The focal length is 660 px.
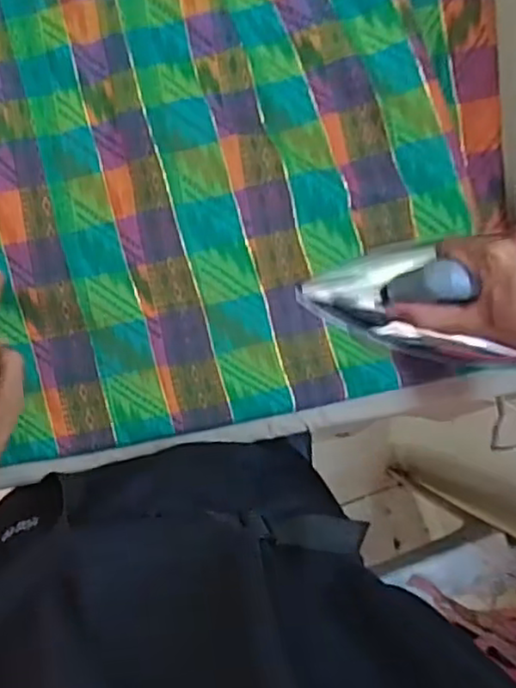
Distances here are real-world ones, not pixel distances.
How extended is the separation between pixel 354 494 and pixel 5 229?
1.10 meters

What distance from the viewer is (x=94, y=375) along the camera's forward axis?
528 millimetres

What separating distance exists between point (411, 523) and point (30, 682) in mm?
1263

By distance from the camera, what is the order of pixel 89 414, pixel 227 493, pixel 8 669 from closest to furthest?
pixel 8 669, pixel 227 493, pixel 89 414

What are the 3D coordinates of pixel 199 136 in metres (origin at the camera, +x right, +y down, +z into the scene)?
(-0.053, -0.167, 0.560)

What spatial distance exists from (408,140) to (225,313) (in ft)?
0.68

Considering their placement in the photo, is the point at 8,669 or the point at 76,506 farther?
the point at 76,506

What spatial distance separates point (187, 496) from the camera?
461mm

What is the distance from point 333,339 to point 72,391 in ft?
0.73

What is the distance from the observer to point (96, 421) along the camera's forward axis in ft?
1.70

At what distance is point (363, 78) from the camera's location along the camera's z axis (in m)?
0.59

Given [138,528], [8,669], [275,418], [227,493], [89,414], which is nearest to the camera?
[8,669]

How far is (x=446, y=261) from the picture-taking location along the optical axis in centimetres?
51.5

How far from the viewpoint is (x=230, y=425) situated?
1.832ft

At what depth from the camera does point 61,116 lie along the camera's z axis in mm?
540

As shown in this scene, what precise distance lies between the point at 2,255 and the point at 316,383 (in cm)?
27.9

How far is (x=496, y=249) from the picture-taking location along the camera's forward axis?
1.614ft

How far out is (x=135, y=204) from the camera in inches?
21.40

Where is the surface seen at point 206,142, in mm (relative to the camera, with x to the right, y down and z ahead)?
(-48, -162, 561)

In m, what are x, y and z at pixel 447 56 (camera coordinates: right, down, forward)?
(0.147, -0.236, 0.627)

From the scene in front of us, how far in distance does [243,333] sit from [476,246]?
6.97 inches

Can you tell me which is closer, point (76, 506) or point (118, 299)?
point (76, 506)

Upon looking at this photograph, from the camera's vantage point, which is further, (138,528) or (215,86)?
(215,86)
